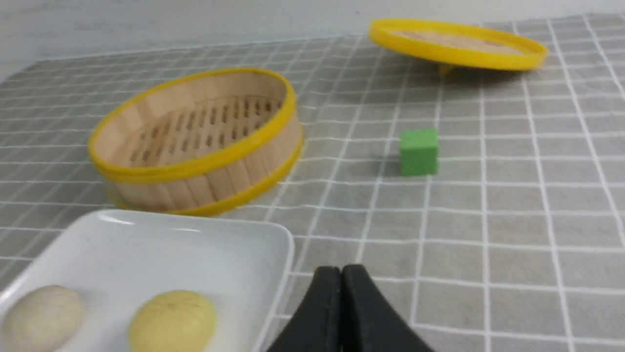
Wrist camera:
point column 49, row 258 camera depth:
15.6 in
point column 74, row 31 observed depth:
38.1 in
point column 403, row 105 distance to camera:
21.9 in
